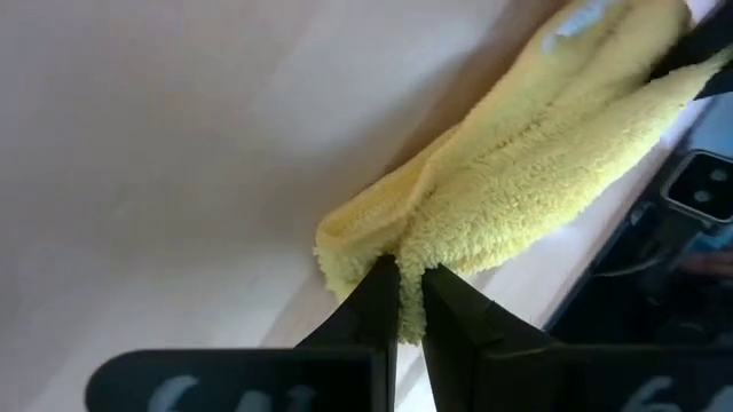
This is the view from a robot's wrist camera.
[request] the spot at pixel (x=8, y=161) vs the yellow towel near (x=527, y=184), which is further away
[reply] The yellow towel near (x=527, y=184).
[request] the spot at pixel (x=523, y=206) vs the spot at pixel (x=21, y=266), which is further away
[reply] The spot at pixel (x=523, y=206).
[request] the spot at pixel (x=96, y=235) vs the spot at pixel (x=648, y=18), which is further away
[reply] The spot at pixel (x=648, y=18).
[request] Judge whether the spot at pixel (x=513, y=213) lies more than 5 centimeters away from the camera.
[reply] Yep.
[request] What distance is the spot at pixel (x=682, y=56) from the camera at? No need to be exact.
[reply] Approximately 13 centimeters.
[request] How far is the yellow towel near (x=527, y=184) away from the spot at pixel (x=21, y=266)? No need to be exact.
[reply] Approximately 12 centimeters.
